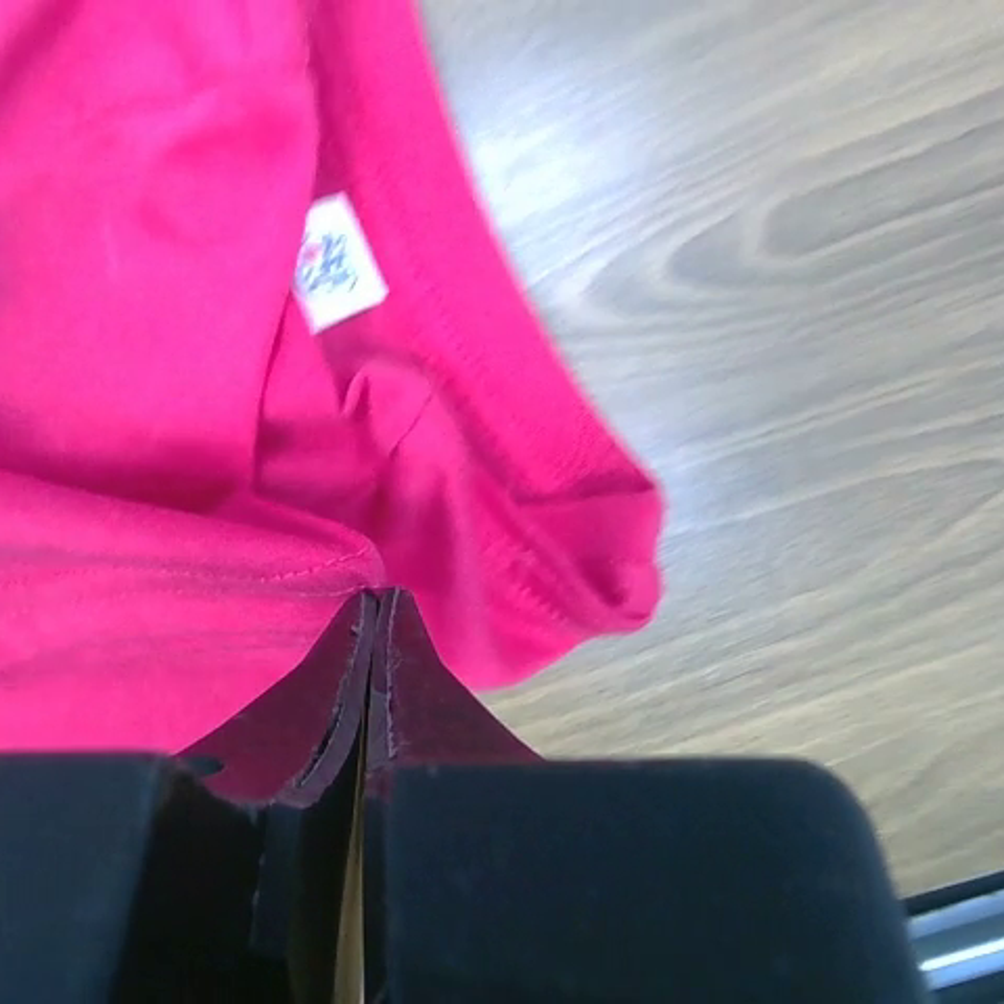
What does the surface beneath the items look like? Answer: It is a greyish surface with a wood-grain pattern.
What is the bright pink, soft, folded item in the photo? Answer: A piece of clothing
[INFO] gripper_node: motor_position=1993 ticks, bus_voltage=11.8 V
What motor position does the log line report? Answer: 1993 ticks
How much is the width of the white neck label near 333,262 in inches? Answer: The real width of the white neck label near 333,262 is roughly 0.7in.
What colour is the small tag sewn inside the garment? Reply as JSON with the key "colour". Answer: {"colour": "white"}
